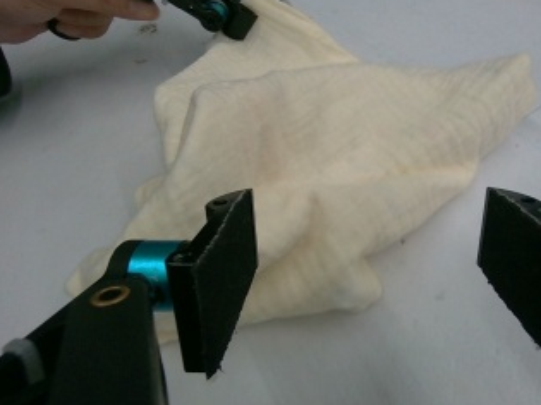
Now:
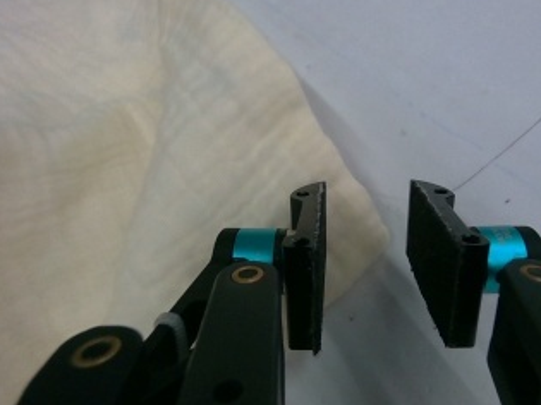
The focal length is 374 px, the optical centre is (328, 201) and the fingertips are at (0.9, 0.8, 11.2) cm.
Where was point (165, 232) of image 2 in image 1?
[335, 145]
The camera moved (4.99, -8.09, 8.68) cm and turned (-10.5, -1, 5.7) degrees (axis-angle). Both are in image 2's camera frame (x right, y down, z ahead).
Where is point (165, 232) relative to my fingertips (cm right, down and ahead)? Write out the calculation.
In image 1: (335, 145)
Lens distortion: small
Without the rotation = (335, 145) rotated by (10.5, 1, -5.7) degrees = (333, 71)
Disparity in x = 333 - 165 = 168 px
Pixels from centre = 333 - 328 = 5 px
Depth = (focal length * move right - pixels from centre * move ahead) / disparity = (374 * 4.99 - 5 * 8.68) / 168 = (1866.26 - 43.4) / 168 = 1822.86 / 168 = 10.9 cm
Right of the camera = (x - centre x) * depth / focal length = (165 - 328) * 10.9 / 374 = -4.8 cm
Down from the camera = (y - centre y) * depth / focal length = (232 - 201) * 10.9 / 374 = 0.9 cm
From the fingertips = (right, down, depth) - fingertips = (-4.8, 0.9, 10.9) - (0.9, 0.8, 11.2) = (-5.7, 0.1, -0.3) cm
Would closing now pinch that exact spot? no
